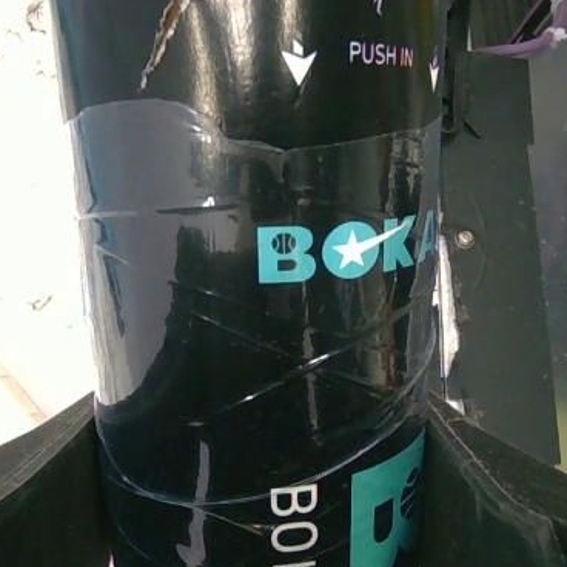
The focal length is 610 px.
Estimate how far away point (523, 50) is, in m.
0.401
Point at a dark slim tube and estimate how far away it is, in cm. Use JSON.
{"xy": [256, 188], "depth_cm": 7.8}
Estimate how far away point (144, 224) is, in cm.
8.2
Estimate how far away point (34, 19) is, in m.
0.375
